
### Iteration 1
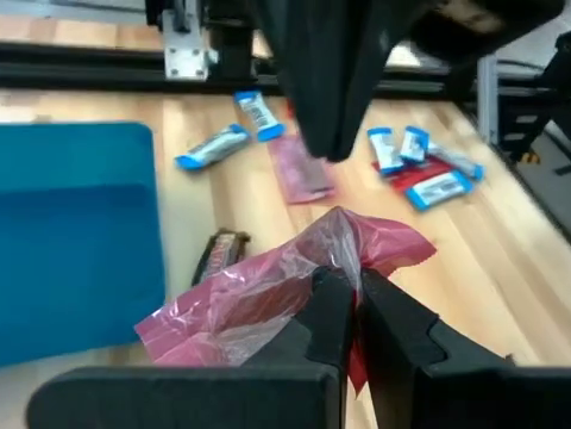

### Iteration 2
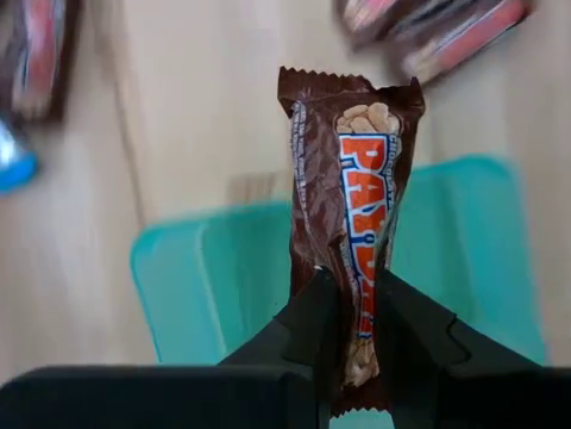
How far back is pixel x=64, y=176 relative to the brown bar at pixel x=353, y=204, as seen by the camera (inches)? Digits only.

6.4

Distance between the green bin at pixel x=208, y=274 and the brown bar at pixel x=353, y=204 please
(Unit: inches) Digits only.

6.9

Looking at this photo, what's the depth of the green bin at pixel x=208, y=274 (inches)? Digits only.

9.9

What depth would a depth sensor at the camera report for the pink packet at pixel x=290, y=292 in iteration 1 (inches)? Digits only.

4.8

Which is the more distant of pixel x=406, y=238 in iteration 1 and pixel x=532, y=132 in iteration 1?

pixel x=532, y=132 in iteration 1

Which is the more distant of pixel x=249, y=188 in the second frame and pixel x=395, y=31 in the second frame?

pixel x=249, y=188 in the second frame

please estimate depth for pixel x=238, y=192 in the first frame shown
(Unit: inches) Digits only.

16.2

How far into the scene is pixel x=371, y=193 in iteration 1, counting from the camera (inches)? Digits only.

17.3

